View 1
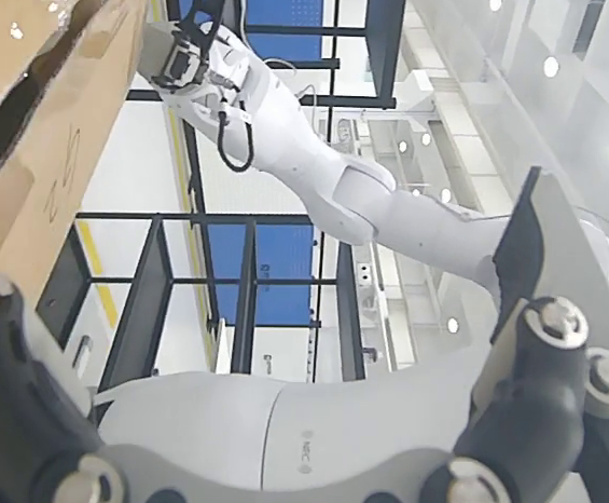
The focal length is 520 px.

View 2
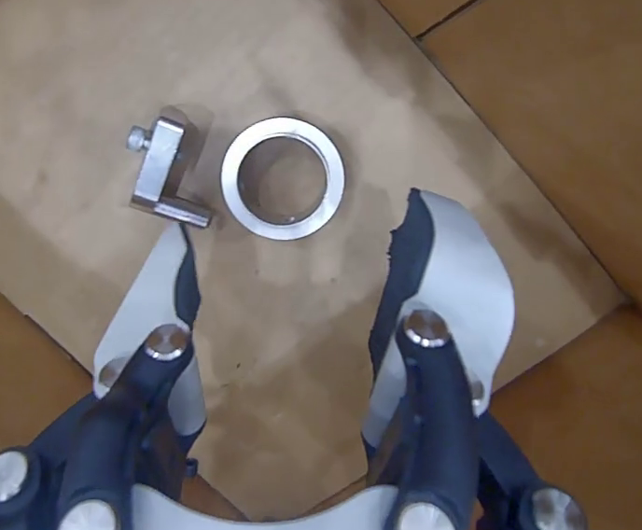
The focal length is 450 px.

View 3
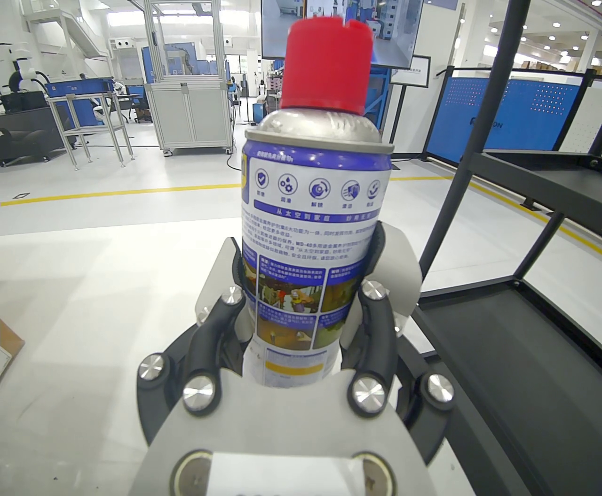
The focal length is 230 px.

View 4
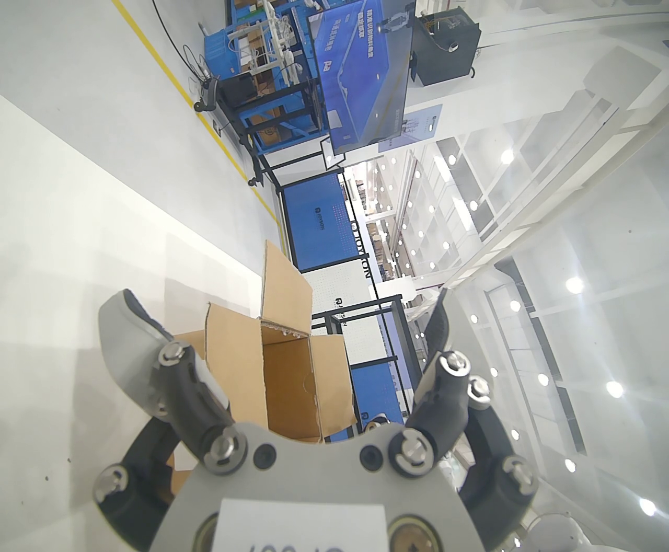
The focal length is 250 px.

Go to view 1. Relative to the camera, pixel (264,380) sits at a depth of 61 cm.
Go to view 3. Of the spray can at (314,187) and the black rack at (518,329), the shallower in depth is the spray can.
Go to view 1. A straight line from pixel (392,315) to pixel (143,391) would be 498 cm long.
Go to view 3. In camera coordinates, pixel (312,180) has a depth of 7 cm.
